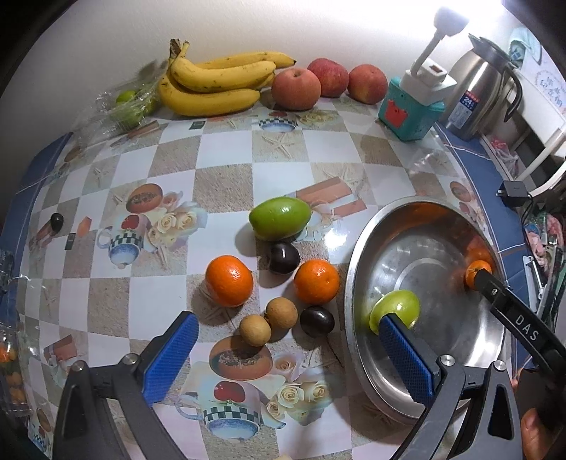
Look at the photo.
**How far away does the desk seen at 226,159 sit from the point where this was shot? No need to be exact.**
Roughly 23 centimeters from the viewpoint.

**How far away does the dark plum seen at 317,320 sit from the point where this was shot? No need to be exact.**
Roughly 16 centimeters from the viewpoint.

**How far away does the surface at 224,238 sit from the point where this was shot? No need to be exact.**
Roughly 20 centimeters from the viewpoint.

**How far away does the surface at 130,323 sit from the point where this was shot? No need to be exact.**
Roughly 16 centimeters from the viewpoint.

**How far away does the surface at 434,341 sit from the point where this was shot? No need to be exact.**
Roughly 18 centimeters from the viewpoint.

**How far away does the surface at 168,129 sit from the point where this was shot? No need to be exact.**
Roughly 25 centimeters from the viewpoint.

